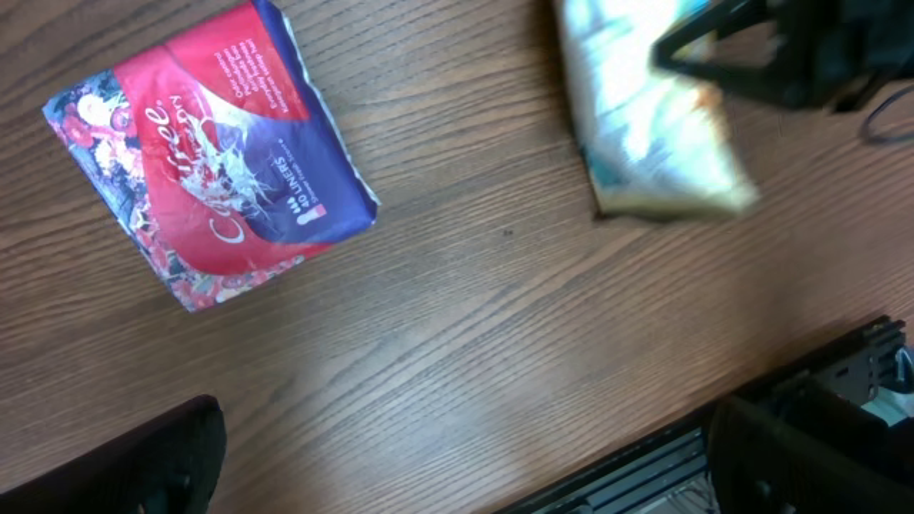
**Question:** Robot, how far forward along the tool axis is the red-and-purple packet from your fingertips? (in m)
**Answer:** 0.163 m

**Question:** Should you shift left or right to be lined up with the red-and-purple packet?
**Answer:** left

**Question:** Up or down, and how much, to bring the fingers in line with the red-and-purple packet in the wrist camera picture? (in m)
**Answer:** 0.026 m up

